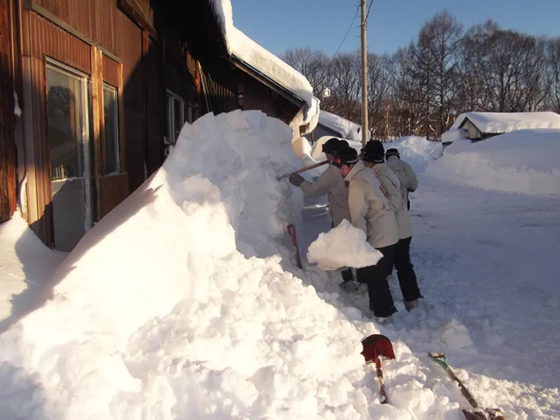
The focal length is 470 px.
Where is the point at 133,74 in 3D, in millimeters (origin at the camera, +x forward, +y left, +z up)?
(5501, 1700, 1581)

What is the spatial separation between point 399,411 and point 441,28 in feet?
181

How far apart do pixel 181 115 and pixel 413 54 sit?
1929 inches

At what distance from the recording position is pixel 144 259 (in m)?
2.88

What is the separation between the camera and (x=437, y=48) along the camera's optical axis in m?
50.4

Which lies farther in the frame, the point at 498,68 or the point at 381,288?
the point at 498,68

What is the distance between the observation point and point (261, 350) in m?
2.86

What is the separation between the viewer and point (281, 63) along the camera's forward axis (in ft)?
32.0

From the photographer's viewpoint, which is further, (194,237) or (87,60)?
(87,60)

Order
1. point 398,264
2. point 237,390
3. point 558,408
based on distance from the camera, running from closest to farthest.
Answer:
point 237,390, point 558,408, point 398,264

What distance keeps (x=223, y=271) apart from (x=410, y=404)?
1515 millimetres

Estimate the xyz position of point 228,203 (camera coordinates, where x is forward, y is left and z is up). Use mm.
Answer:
(4131, 454, 57)

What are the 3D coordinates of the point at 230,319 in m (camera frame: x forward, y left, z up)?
(2.97, 0.31, -0.69)

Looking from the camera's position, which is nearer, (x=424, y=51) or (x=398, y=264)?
(x=398, y=264)

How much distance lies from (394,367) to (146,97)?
14.5 ft

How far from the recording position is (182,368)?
7.75 ft

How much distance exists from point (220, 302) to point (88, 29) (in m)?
2.72

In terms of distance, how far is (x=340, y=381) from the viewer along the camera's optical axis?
2865 millimetres

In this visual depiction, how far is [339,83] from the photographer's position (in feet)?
180

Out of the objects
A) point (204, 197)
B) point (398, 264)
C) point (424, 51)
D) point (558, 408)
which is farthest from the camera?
point (424, 51)

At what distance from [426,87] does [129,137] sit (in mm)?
50152

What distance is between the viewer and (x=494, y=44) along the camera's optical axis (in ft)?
168

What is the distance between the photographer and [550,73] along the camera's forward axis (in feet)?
170
